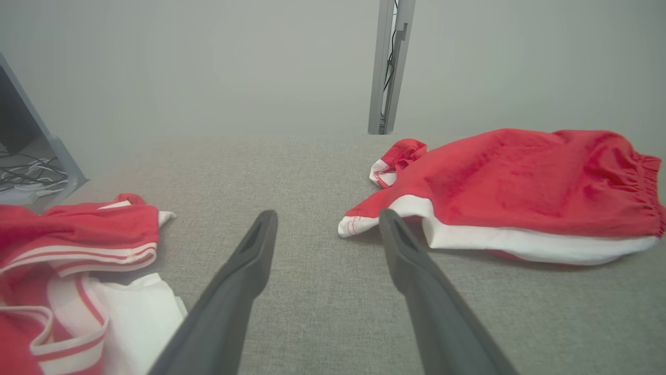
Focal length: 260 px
the garment near (520,182) distance from lens: 228 millimetres
the spot at pixel (271,348) depth from viewpoint: 157 millimetres
the spot at pixel (188,289) camera depth: 187 millimetres
the spot at pixel (573,179) camera distance: 220 millimetres
